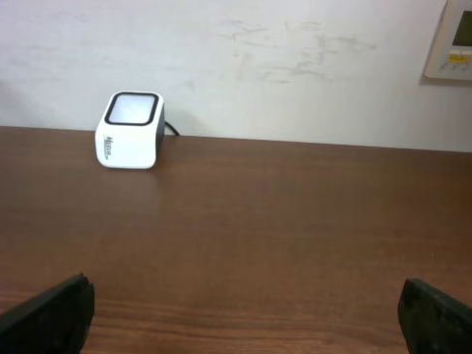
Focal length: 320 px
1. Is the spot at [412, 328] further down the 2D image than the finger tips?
yes
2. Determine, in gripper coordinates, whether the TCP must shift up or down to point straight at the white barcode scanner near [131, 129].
down
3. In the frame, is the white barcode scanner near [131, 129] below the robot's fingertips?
no
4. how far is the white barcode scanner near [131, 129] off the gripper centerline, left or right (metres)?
0.173 metres left
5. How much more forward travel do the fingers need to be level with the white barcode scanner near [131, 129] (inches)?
around 15.3 inches
